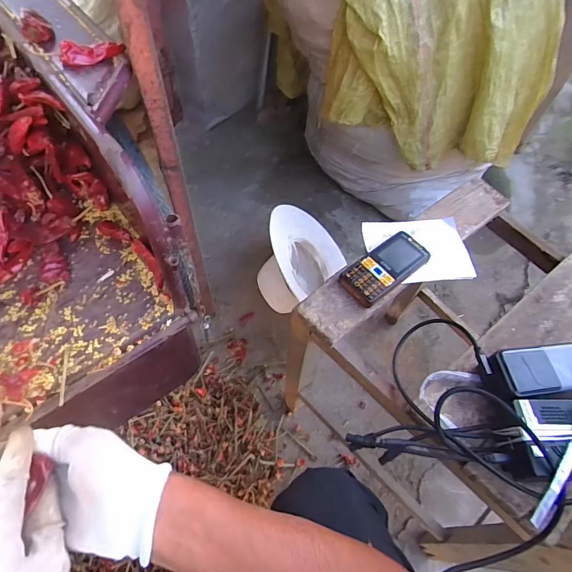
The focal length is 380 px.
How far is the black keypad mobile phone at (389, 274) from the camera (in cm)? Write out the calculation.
Edge pixels: (349, 294), (416, 241)
Real size across the view ≈ 11.7 cm
Size in the image = sqrt((416 - 349)^2 + (294 - 241)^2) = 85 px
Distance = focal length * real size / size in the image = 380 * 11.7 / 85 = 52.3 cm
